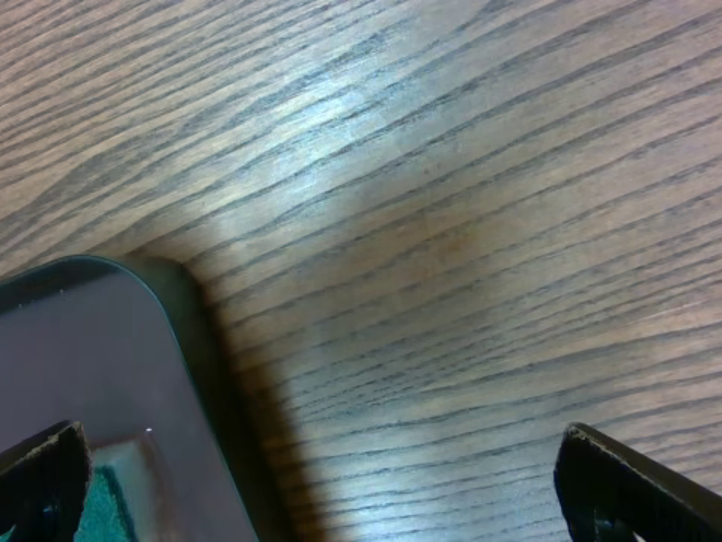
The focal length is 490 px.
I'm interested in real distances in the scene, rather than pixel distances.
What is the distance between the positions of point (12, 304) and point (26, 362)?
24 mm

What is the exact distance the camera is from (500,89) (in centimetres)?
15.9

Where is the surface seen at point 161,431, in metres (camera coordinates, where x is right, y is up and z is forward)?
(-0.077, -0.062, 0.183)

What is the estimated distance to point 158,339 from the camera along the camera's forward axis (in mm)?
175

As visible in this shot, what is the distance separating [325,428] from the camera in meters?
0.183

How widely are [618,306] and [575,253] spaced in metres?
0.024

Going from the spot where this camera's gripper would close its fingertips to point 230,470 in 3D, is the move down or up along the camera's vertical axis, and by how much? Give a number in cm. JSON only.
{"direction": "down", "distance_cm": 2.5}

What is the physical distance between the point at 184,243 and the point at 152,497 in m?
0.099

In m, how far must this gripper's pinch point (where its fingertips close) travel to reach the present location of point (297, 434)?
0.094

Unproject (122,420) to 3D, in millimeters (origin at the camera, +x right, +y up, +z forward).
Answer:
(-93, -58, 182)

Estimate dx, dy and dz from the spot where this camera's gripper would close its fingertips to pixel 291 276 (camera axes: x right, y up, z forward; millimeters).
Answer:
(-17, 33, 78)

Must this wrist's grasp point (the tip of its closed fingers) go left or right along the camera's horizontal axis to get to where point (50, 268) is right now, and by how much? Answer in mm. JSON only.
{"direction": "left", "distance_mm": 80}

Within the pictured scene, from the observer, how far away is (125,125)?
6.46 inches

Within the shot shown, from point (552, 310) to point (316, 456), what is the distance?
0.331ft

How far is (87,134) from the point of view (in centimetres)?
16.5

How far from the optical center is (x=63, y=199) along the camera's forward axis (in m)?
0.169

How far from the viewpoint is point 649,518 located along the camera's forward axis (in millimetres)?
73

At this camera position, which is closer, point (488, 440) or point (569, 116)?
point (569, 116)

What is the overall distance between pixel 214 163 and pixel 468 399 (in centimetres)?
12.3

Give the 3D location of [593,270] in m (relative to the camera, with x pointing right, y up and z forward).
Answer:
(0.077, 0.000, 0.169)

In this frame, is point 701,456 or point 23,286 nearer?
point 23,286

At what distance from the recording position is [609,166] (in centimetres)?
16.2

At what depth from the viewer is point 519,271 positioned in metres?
0.169

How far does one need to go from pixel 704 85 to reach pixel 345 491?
18.2 centimetres
